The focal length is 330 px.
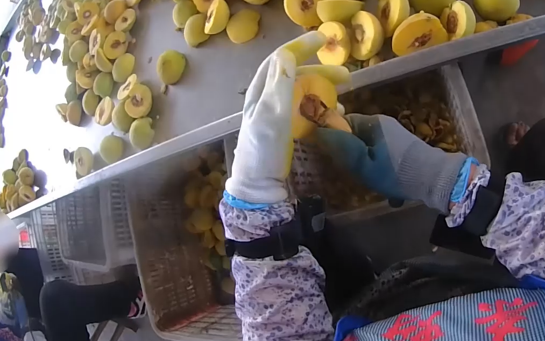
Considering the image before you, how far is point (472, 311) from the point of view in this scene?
0.219m

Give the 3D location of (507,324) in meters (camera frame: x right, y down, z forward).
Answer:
(0.169, 0.125, 0.186)

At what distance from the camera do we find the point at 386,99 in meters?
0.661

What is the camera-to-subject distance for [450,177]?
0.837ft

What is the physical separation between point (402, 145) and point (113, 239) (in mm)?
835

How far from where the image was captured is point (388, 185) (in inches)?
11.21

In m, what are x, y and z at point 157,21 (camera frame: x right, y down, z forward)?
(-0.241, -0.283, 0.584)

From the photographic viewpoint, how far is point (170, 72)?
1.728 feet

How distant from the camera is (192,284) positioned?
0.895 metres

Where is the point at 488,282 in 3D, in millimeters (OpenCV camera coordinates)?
(215, 125, 277)

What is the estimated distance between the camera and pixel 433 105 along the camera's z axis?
24.25 inches

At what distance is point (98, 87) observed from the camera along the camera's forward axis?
2.042ft

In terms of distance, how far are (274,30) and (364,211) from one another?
30.9 centimetres

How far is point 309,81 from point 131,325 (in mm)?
1274

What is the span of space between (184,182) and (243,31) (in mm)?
541

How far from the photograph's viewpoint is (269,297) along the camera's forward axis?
1.022ft
